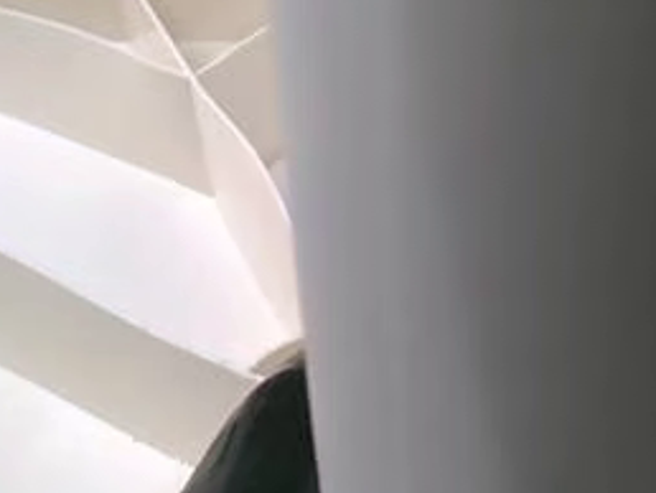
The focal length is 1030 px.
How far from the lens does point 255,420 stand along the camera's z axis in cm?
7.3

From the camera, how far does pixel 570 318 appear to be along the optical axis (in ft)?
0.17

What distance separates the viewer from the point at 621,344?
5.1 centimetres

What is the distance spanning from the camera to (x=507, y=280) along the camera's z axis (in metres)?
0.05

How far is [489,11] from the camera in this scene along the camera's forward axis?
47 mm

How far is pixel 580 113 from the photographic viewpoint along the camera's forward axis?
0.05 meters

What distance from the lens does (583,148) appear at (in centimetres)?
4.7

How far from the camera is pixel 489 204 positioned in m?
0.05

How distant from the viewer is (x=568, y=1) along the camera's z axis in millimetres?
45
